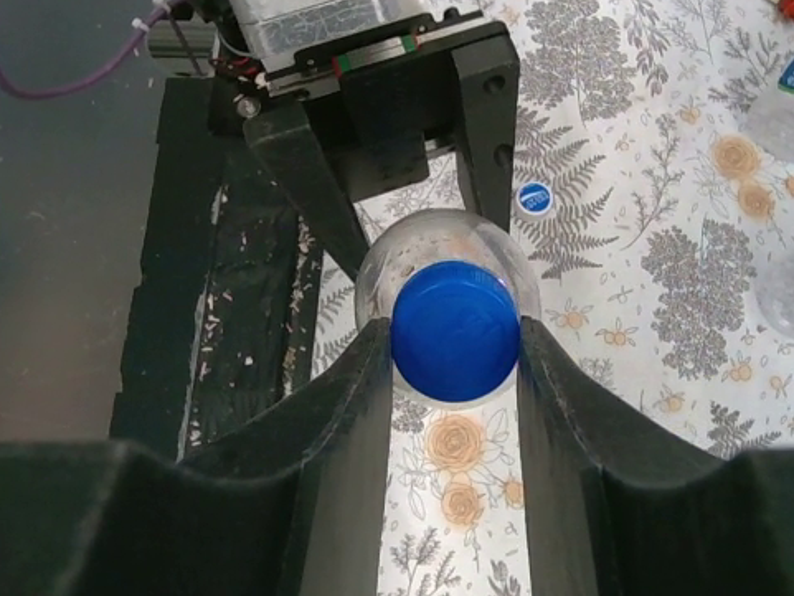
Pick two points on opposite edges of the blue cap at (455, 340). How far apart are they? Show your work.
Actual span ~ 3.2 cm
Endpoints: (455, 261), (455, 402)
Span in pixels = 402 - 261 = 141 px
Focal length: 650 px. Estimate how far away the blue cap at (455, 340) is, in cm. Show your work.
Depth = focal length * actual span / span in pixels = 650 * 3.2 / 141 = 14.8 cm
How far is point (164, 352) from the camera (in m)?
0.486
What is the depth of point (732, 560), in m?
0.034
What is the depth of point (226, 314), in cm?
49.8
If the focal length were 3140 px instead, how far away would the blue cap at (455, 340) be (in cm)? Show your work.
Depth = focal length * actual span / span in pixels = 3140 * 3.2 / 141 = 71.3 cm
